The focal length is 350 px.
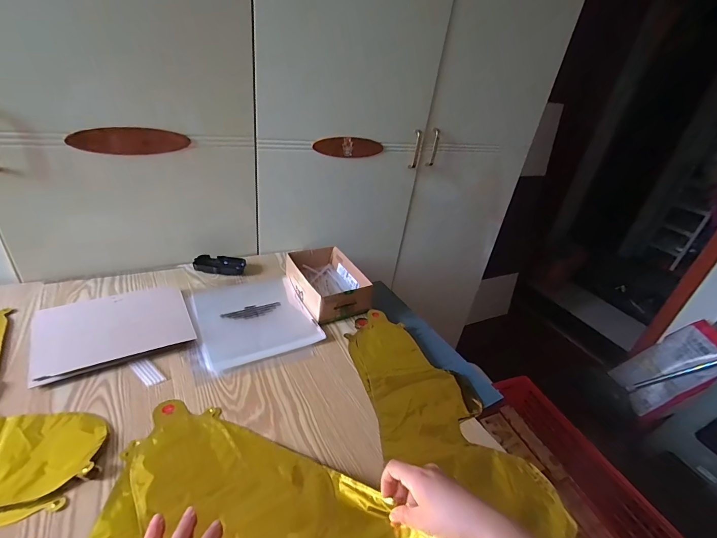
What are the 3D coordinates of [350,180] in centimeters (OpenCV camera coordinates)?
(-2.3, -26.8, 105.3)

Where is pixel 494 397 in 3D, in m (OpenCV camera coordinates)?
(0.251, 0.236, 0.635)

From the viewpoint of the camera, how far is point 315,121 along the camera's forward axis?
0.957 m

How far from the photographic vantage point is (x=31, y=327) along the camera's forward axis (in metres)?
0.579

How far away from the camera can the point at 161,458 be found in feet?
1.434

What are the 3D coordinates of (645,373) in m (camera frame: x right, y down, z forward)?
(1.493, 0.545, 1.793)

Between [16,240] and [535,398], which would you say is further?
[535,398]

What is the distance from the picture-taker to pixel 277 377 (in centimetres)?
57.1

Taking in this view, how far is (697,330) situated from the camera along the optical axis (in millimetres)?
1818

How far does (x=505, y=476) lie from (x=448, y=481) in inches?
6.69

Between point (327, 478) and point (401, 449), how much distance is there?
0.392 feet

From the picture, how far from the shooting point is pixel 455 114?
138.4 cm

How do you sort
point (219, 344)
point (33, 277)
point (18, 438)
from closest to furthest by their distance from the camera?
point (18, 438), point (219, 344), point (33, 277)

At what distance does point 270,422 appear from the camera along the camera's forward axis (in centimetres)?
50.0

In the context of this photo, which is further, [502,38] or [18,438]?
[502,38]

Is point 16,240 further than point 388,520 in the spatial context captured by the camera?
Yes

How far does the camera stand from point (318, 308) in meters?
0.676

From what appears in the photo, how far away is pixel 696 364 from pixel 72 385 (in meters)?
2.454

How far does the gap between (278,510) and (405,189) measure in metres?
0.873

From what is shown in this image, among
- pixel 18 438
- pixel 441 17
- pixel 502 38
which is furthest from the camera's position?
pixel 502 38

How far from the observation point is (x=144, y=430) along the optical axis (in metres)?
0.464

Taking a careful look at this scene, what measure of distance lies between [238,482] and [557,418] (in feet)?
2.921

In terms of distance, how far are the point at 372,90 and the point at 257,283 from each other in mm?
579
